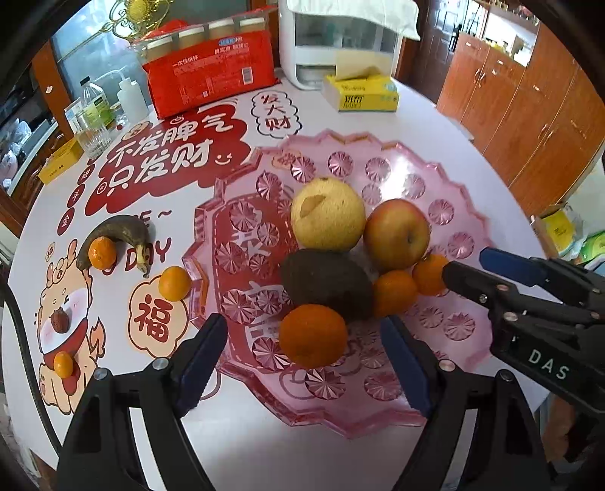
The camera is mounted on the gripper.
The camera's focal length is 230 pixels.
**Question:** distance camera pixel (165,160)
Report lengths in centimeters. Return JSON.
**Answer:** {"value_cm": 31.8}

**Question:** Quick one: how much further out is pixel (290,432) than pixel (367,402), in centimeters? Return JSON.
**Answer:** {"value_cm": 3.4}

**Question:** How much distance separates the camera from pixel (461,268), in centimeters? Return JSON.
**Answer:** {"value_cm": 11.7}

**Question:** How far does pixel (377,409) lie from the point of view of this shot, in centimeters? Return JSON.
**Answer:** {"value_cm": 11.8}

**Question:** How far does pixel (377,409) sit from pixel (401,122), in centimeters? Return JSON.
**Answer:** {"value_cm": 47.2}

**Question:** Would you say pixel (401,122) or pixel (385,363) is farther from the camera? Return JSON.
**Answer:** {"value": "pixel (401,122)"}

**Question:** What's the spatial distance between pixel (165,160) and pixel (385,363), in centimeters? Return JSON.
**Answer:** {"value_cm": 41.4}

